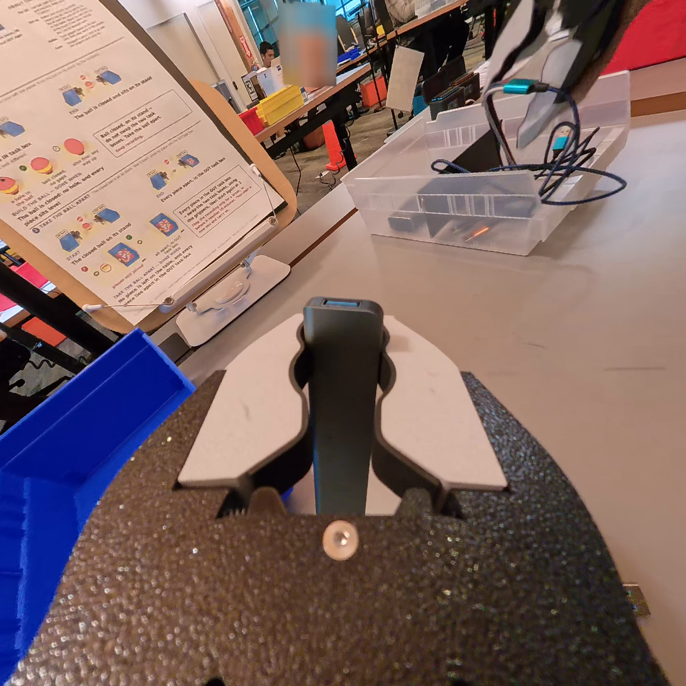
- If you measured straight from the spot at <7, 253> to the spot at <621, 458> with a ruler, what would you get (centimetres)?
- Around 284.9 centimetres.
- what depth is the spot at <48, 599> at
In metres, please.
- I'd say 0.237 metres.
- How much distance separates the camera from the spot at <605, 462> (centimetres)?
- Its depth is about 18.9 centimetres.
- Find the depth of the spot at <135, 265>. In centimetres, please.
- 37.3 centimetres or so.
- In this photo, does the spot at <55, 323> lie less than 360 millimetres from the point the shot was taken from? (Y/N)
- N
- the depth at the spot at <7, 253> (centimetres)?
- Approximately 179.0 centimetres.
